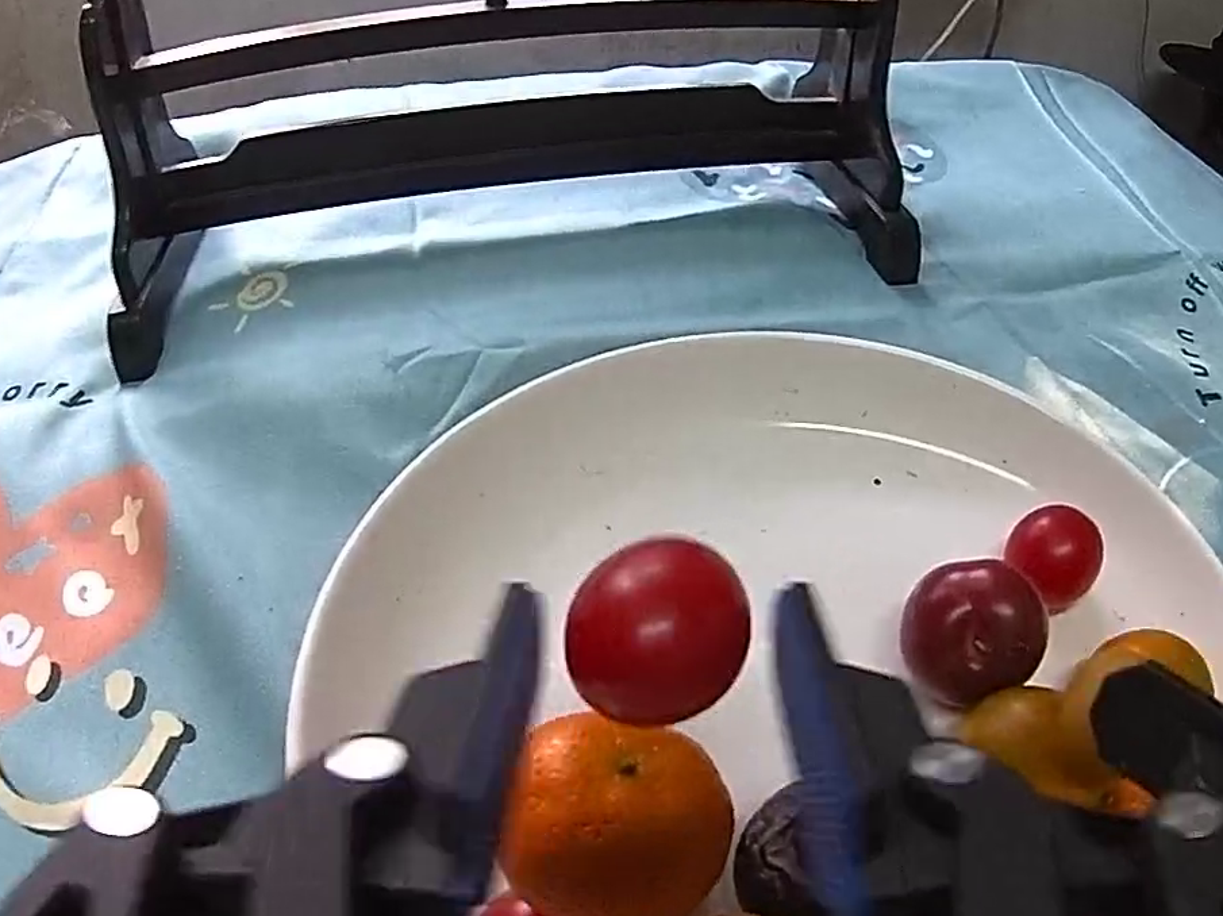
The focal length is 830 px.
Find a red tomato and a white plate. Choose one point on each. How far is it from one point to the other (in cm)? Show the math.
Red tomato: at (656, 630), depth ~ 10.8 cm
White plate: at (843, 465), depth ~ 26.6 cm
Difference in the image plane ~ 6.2 cm
Depth difference = 26.6 - 10.8 = 15.8 cm
Total distance = sqrt(difference in the image plane**2 + depth difference**2) = sqrt(6.2**2 + 15.8**2) = 17.0 cm
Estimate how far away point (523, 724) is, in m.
0.092
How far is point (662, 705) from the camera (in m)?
0.109
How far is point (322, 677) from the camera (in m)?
0.173
